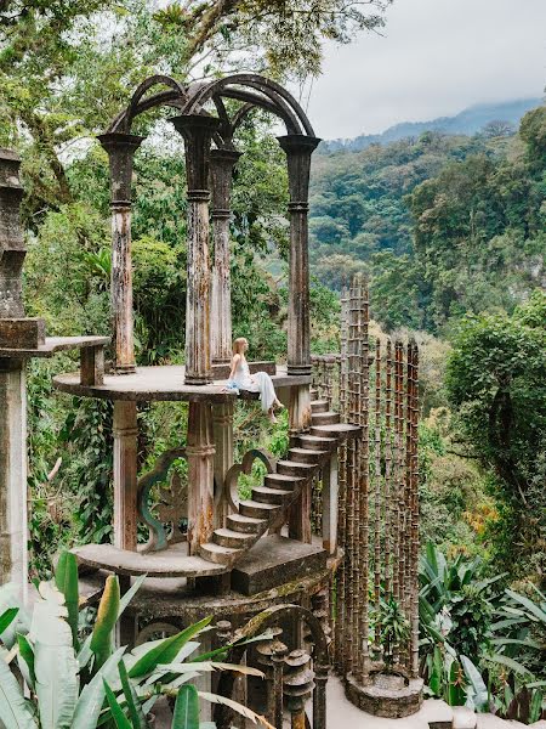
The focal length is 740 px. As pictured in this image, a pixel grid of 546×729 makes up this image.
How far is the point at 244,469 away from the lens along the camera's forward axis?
6.71 metres

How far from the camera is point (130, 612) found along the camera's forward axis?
6.45 metres

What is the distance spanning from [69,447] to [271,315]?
540 centimetres

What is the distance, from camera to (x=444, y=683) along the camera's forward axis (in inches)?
324

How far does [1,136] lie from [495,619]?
1039cm

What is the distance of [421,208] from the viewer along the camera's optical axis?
106ft

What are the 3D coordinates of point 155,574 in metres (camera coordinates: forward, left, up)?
(6.02, 0.95, -1.71)

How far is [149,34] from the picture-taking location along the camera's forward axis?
13.2 meters

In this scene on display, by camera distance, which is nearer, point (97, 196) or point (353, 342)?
point (353, 342)

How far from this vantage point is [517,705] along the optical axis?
23.7 feet

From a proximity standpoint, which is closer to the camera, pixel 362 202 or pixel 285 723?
pixel 285 723

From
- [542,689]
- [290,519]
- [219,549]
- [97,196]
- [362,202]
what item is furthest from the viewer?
[362,202]

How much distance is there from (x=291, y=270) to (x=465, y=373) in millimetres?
7500

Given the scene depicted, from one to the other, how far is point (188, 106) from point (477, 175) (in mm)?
27783

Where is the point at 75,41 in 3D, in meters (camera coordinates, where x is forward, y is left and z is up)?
(13.80, 3.68, 6.02)

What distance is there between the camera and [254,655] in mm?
6840

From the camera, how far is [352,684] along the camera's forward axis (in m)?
7.18

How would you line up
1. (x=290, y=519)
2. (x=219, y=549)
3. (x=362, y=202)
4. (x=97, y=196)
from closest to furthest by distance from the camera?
(x=219, y=549) < (x=290, y=519) < (x=97, y=196) < (x=362, y=202)

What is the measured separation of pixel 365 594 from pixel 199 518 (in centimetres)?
217

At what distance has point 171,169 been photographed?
12.4 meters

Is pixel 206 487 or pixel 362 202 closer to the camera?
pixel 206 487

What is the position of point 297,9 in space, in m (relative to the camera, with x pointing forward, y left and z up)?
(15.05, -0.51, 7.23)

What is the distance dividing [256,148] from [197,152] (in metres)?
7.30
